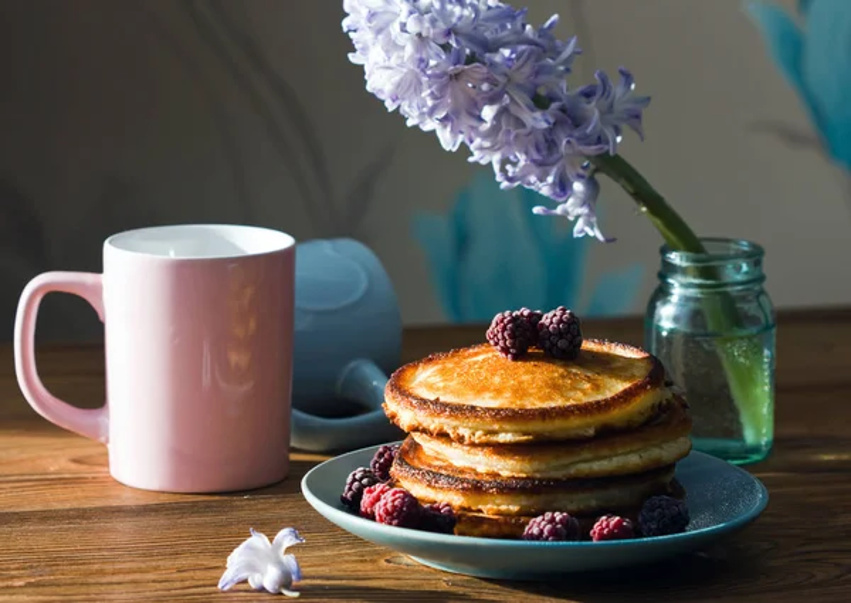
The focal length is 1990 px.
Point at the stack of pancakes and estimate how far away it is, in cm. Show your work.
Location: (535, 433)
Endpoints: (407, 436), (688, 430)
Apparent size = sqrt((688 - 407)^2 + (436 - 430)^2) = 281 px
Actual size ≈ 10.9 cm
Depth = focal length * actual size / apparent size = 1990 * 10.9 / 281 = 77.2 cm
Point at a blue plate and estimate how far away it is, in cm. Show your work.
Location: (541, 562)
Endpoints: (328, 519), (758, 515)
Apparent size = sqrt((758 - 328)^2 + (519 - 515)^2) = 430 px
Actual size ≈ 16.1 cm
Depth = focal length * actual size / apparent size = 1990 * 16.1 / 430 = 74.5 cm
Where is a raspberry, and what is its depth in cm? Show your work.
Location: (552, 528)
Endpoints: (524, 531), (577, 525)
Apparent size = sqrt((577 - 524)^2 + (531 - 525)^2) = 53 px
Actual size ≈ 2.0 cm
Depth = focal length * actual size / apparent size = 1990 * 2.0 / 53 = 75.1 cm
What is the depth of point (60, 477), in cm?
91.8
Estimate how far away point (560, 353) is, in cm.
81.7
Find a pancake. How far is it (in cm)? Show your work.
Location: (526, 393)
Endpoints: (385, 399), (668, 390)
Apparent size = sqrt((668 - 385)^2 + (399 - 390)^2) = 283 px
Actual size ≈ 11.2 cm
Depth = focal length * actual size / apparent size = 1990 * 11.2 / 283 = 78.8 cm
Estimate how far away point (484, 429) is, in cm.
76.6
